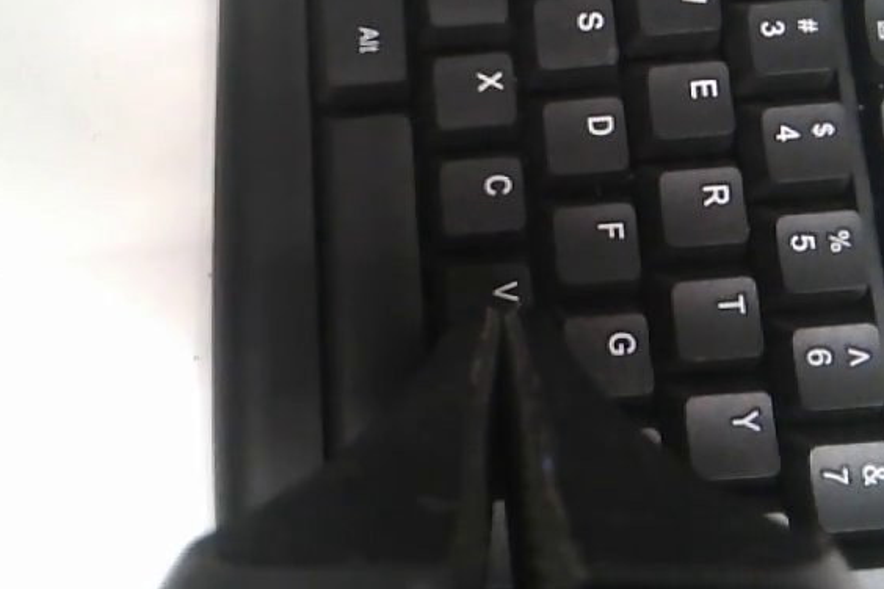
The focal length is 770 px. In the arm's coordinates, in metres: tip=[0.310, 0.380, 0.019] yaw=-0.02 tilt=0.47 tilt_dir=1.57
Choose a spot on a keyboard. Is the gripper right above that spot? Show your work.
Keyboard: at (654, 93)
Where the gripper would land: (499, 393)
Gap right in the image ≈ 0.027 m
Gap up in the image ≈ 0.054 m
Image right, in the arm's axes = (cos(yaw), sin(yaw)) = (cos(-0.02), sin(-0.02)) = (1.000, -0.020)
Image up, in the arm's axes = (-sin(yaw), cos(yaw)) = (0.020, 1.000)
Move = gap right · image right + gap up · image up = 0.027 · (1.000, -0.020) + 0.054 · (0.020, 1.000) = (0.028, 0.053) m
Goal = tip + move = (0.310, 0.380) + (0.028, 0.053) = (0.338, 0.433) m
Distance to move = √(0.028² + 0.053²) = 0.060 m
Lined up (within 0.02 m)? 0.060 ≥ 0.02, so no
